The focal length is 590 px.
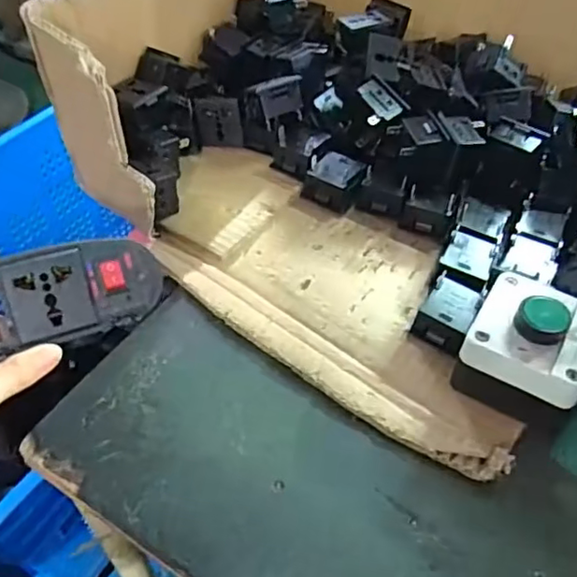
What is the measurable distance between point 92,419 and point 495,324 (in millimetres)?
244

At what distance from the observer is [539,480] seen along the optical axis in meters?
0.34

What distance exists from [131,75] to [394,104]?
21.5 cm

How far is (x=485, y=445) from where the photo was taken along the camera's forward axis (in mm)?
350

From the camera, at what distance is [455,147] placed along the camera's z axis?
1.424 ft

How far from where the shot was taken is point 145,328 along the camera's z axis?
0.40 metres

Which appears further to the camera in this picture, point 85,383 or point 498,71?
point 498,71

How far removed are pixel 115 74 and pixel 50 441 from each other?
294mm

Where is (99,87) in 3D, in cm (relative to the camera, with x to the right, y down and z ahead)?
(-11.8, -12.5, 36.9)

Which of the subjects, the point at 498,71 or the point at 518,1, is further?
the point at 518,1

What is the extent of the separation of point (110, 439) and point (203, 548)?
0.275ft

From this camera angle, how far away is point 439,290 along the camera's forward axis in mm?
392

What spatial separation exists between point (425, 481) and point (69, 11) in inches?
15.50

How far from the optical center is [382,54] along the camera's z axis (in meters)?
0.50

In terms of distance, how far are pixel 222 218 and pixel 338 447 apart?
0.20 metres

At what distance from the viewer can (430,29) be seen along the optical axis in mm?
576

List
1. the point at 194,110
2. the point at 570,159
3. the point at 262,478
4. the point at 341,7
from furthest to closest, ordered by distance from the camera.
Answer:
the point at 341,7, the point at 194,110, the point at 570,159, the point at 262,478

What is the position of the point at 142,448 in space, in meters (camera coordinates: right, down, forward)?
(-0.084, 0.092, 0.342)

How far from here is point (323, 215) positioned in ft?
1.53

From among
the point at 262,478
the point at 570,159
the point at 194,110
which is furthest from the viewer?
the point at 194,110

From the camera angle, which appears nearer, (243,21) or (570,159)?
(570,159)

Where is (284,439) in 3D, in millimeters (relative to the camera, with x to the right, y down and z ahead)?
(-2, 90, 352)

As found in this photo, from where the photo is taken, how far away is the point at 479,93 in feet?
1.57
